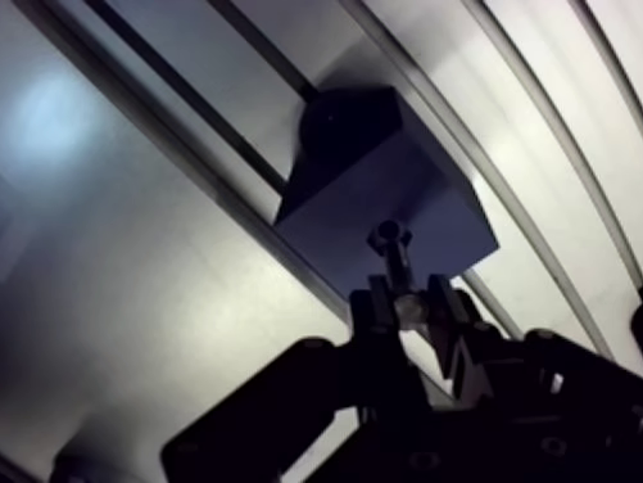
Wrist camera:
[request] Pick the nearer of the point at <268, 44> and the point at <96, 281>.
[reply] the point at <268, 44>
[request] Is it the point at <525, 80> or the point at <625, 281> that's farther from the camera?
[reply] the point at <625, 281>
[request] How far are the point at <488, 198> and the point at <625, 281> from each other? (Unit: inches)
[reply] 5 inches
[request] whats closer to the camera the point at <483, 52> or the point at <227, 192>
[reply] the point at <483, 52>
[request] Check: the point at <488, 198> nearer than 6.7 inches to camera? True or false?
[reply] false
